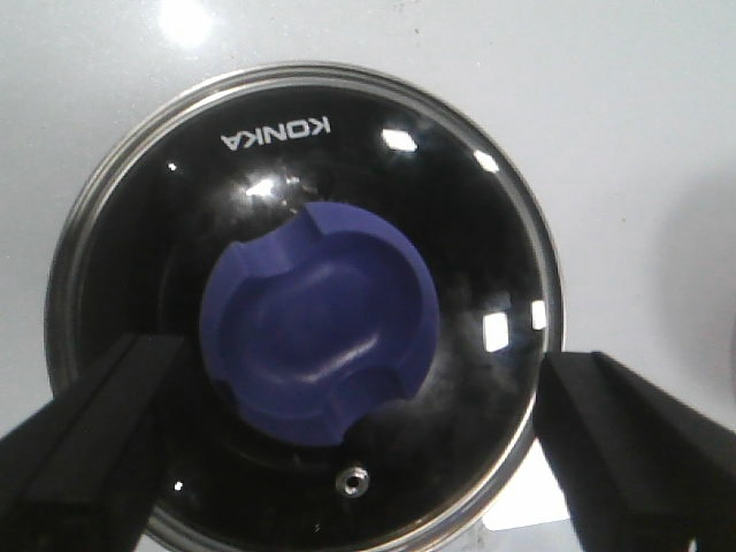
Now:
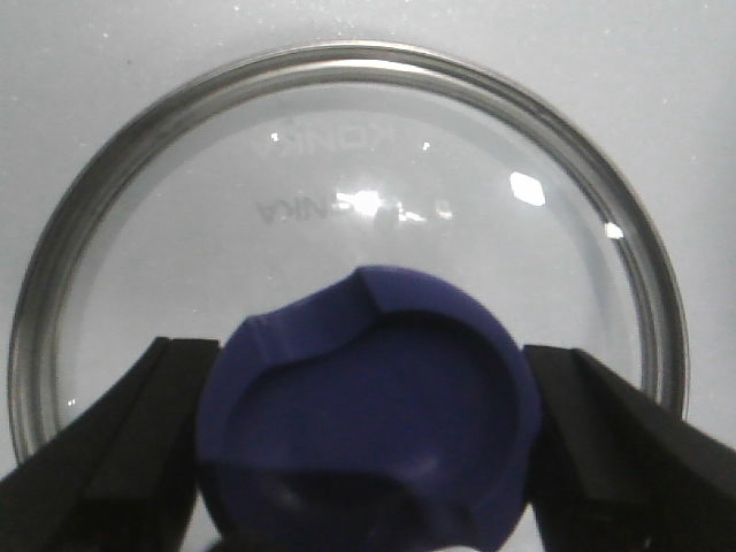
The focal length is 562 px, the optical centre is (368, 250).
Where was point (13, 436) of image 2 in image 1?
out of view
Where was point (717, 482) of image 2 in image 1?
on the gripper
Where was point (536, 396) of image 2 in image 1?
on the gripper
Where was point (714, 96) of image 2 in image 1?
[42, 234]
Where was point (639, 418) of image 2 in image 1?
on the gripper
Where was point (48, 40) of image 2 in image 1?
out of view
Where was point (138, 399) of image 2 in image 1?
on the gripper
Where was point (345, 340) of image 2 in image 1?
moved
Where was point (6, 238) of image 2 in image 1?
out of view
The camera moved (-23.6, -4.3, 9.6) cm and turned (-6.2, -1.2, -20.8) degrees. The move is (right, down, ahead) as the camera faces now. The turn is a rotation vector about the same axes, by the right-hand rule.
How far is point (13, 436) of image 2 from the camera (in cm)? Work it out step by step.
Match in image 1: out of view, so can't triangulate
Depth by eye: about 16.0 cm
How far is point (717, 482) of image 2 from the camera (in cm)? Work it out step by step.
Match in image 1: it moves with the camera, so can't triangulate
Depth by eye: about 6.8 cm
